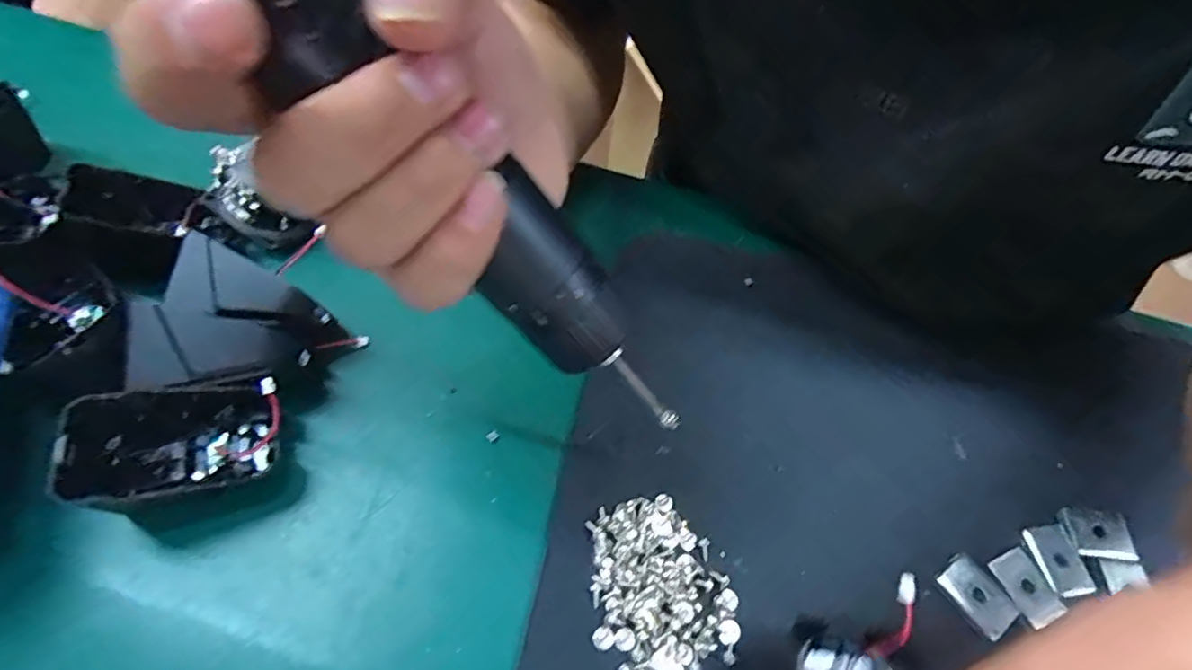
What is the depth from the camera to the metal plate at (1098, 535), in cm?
25.7
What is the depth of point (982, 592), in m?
0.236
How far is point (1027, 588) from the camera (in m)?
0.240
